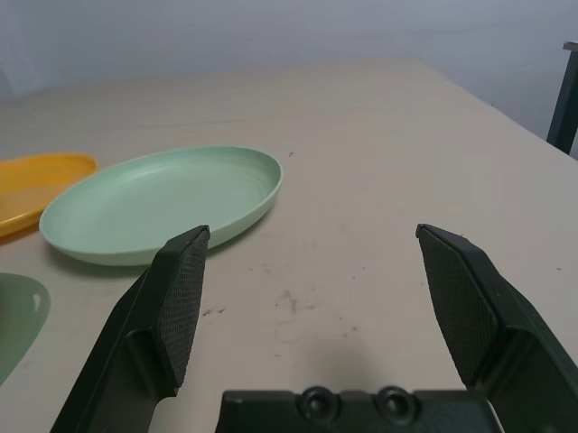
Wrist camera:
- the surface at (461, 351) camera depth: 3.7 inches.
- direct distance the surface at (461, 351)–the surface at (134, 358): 3.2 inches.
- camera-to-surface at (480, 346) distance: 3.3 inches.
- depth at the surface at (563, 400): 2.6 inches.
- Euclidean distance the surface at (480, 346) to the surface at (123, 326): 3.3 inches.
